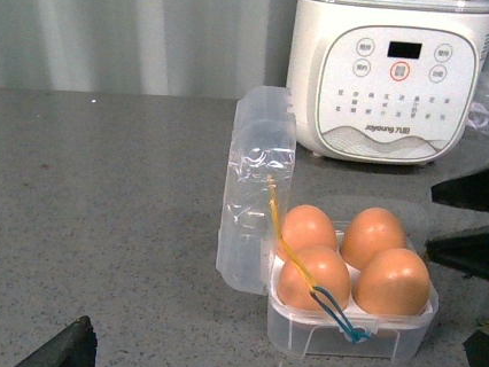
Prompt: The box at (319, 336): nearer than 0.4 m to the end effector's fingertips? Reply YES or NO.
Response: YES

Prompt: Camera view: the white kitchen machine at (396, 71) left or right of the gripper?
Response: right

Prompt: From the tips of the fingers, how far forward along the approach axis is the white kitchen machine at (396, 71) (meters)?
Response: about 0.393 m

